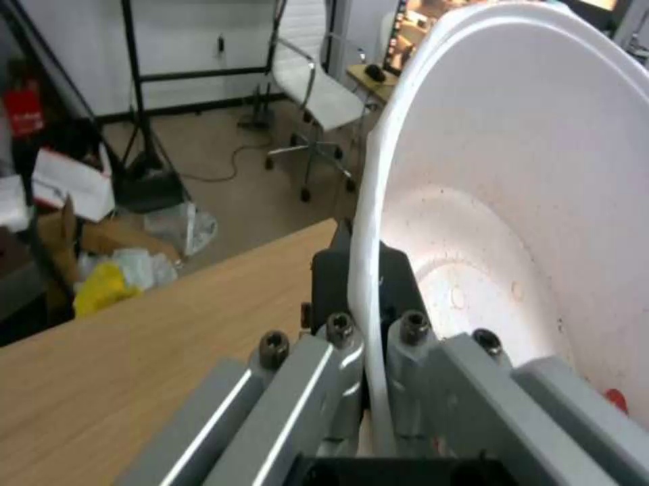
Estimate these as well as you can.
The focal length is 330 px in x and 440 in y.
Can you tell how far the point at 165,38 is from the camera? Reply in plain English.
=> Looking through the camera, the point at 165,38 is about 8.0 ft away.
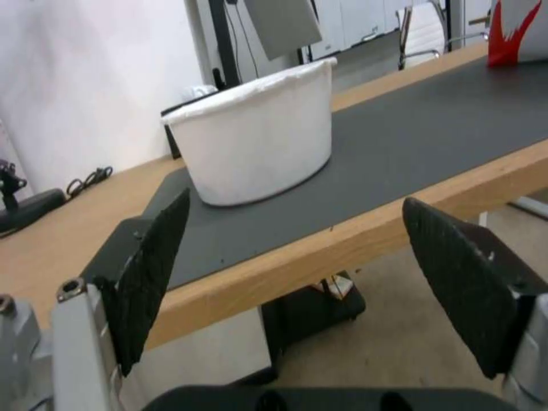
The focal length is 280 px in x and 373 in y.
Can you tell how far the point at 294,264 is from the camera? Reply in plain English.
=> Looking through the camera, the point at 294,264 is about 0.7 ft away.
